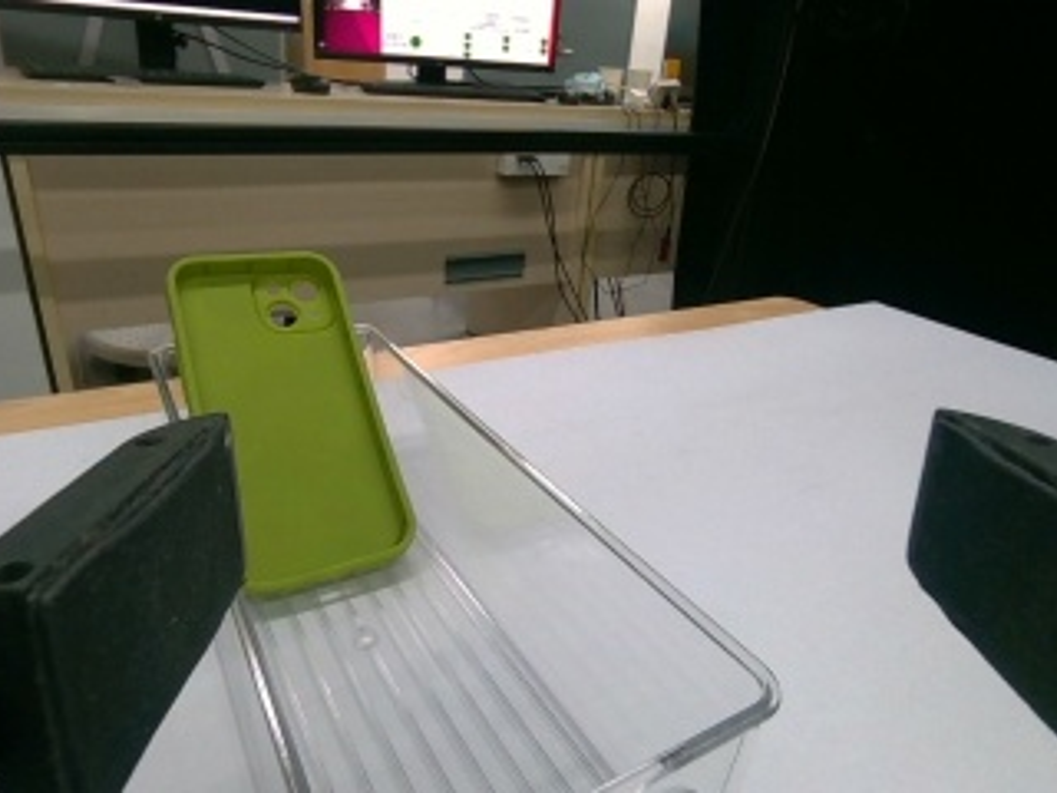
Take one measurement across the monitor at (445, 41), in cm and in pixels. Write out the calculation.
True size ≈ 60.5 cm
Endpoints: (315, 41), (556, 41)
Size in pixels = 556 − 315 = 241 px
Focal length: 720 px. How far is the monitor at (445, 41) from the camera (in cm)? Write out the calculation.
Depth = focal length × true size / size in pixels = 720 × 60.5 / 241 = 180.7 cm
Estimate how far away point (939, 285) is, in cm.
123.1
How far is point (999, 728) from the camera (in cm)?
23.8
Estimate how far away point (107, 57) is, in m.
1.74
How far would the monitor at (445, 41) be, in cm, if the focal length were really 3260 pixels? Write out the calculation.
Depth = focal length × true size / size in pixels = 3260 × 60.5 / 241 = 818.4 cm
